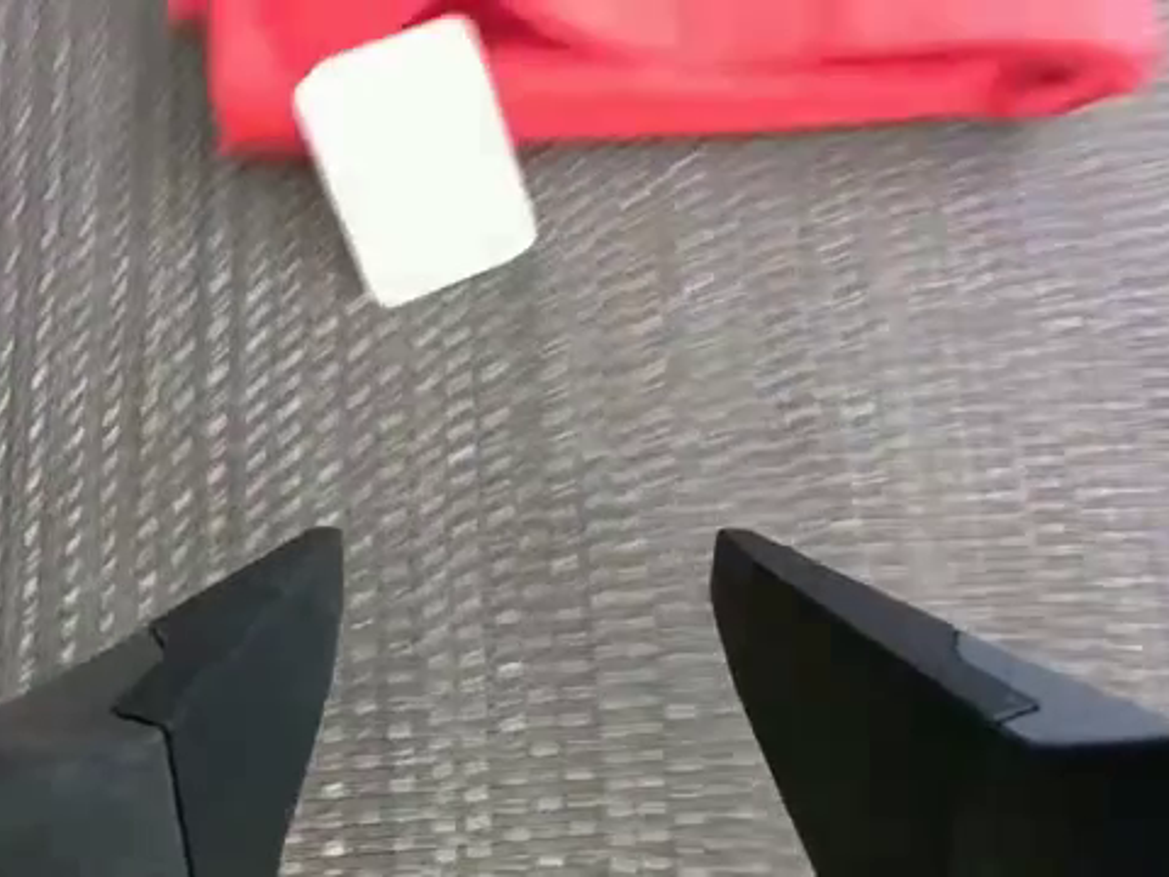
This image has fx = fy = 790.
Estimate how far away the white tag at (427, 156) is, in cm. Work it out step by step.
Real size ≈ 4.3 cm
Opposite edges: (328, 196), (505, 126)
Size in the image = √((505 - 328)² + (196 - 126)²) = 190 px
Distance = focal length × real size / size in the image = 790 × 4.3 / 190 = 17.9 cm
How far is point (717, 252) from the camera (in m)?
0.20
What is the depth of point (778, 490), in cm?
18.8
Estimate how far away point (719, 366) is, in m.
0.19
